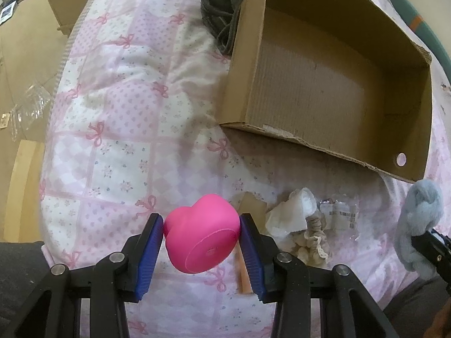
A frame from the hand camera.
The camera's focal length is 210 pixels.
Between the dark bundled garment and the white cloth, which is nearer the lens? the white cloth
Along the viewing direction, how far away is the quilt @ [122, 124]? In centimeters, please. 18.5 centimetres
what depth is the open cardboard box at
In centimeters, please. 21.7 centimetres
